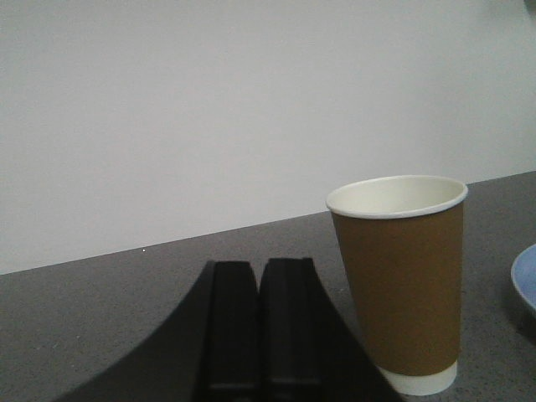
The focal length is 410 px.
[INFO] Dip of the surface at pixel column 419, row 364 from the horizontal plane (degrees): 83
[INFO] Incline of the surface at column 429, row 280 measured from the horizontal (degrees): 83
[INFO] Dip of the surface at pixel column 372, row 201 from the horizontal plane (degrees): 72
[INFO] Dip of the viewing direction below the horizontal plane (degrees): 15
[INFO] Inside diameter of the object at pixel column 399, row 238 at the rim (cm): 8
